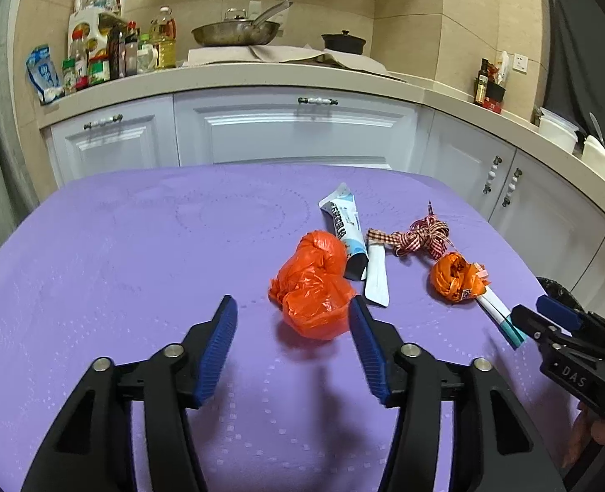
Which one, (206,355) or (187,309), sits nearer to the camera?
(206,355)

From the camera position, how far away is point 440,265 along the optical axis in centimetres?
21.0

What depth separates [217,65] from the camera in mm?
490

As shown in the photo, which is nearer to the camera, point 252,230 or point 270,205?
point 252,230

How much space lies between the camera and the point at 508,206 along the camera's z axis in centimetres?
54.0

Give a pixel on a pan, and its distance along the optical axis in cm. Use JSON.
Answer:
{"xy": [235, 32], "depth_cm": 58.0}

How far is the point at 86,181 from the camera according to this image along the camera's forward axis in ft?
1.135

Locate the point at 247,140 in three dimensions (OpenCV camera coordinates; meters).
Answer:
(-0.151, -0.294, 0.660)

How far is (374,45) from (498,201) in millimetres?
1046

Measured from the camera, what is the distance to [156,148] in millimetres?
573

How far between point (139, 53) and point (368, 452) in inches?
36.67

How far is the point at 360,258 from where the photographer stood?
20.9cm

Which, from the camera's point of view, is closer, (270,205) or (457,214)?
(270,205)

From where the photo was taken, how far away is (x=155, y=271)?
0.209 metres

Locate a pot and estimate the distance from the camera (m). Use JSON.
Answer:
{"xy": [342, 42], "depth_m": 0.758}

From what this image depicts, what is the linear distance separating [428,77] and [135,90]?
104.0 cm

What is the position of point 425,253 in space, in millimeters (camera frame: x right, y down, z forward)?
(138, 9, 264)

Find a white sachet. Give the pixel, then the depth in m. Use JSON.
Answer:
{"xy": [376, 275], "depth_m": 0.216}

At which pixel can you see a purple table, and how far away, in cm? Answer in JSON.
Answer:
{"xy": [127, 285], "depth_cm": 19.1}

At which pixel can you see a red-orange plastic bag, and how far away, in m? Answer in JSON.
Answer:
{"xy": [313, 290], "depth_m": 0.160}

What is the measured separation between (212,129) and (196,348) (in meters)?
0.668

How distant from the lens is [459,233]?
0.301m
